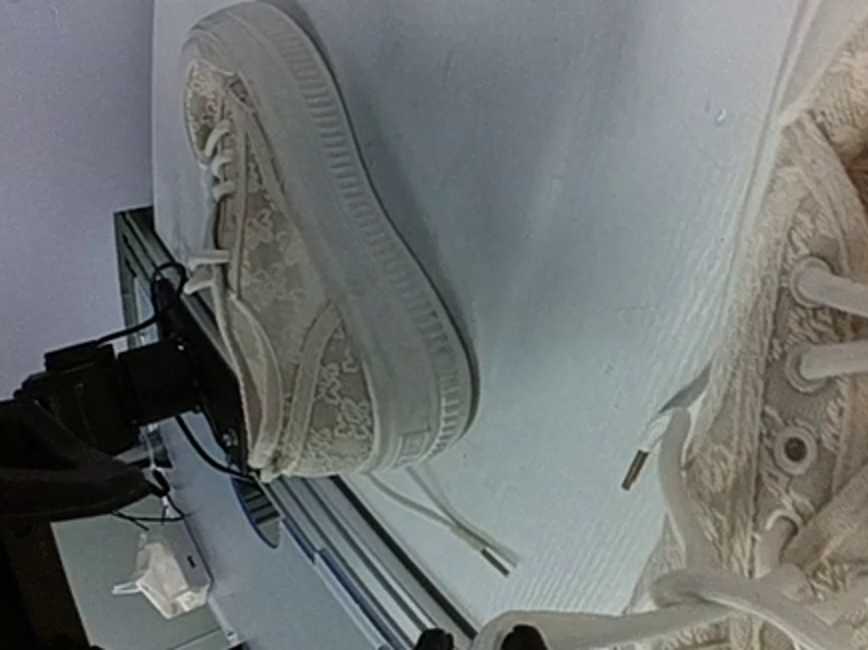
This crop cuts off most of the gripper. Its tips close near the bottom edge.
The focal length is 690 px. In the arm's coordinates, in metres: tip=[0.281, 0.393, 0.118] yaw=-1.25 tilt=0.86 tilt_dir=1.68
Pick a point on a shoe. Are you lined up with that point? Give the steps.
Shoe: pixel (343, 343)
Where the gripper would land if lowered vertically: (709, 497)
Gap right in the image ≈ -0.162 m
Gap up in the image ≈ -0.015 m, after correcting for the viewing angle (in raw pixels, the point is above the landing spot)
Image right, in the arm's axes = (cos(yaw), sin(yaw)) = (cos(-1.25), sin(-1.25)) = (0.315, -0.949)
Image up, in the arm's axes = (-sin(yaw), cos(yaw)) = (0.949, 0.315)
Move = gap right × image right + gap up × image up = -0.162 × (0.315, -0.949) + (-0.015) × (0.949, 0.315) = (-0.065, 0.149) m
Goal = tip + move = (0.281, 0.393) + (-0.065, 0.149) = (0.216, 0.542) m
Length of the move = √((-0.065)² + 0.149²) = 0.163 m
Lined up (within 0.02 m)? 0.163 ≥ 0.02, so no
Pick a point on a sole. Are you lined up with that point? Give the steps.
Sole: pixel (405, 337)
Where the gripper would land if lowered vertically: (709, 497)
Gap right in the image ≈ -0.154 m
Gap up in the image ≈ -0.015 m, after correcting for the viewing angle (in raw pixels, the point is above the landing spot)
Image right, in the arm's axes = (cos(yaw), sin(yaw)) = (cos(-1.25), sin(-1.25)) = (0.315, -0.949)
Image up, in the arm's axes = (-sin(yaw), cos(yaw)) = (0.949, 0.315)
Move = gap right × image right + gap up × image up = -0.154 × (0.315, -0.949) + (-0.015) × (0.949, 0.315) = (-0.063, 0.141) m
Goal = tip + move = (0.281, 0.393) + (-0.063, 0.141) = (0.218, 0.534) m
Length of the move = √((-0.063)² + 0.141²) = 0.154 m
Lined up (within 0.02 m)? 0.154 ≥ 0.02, so no
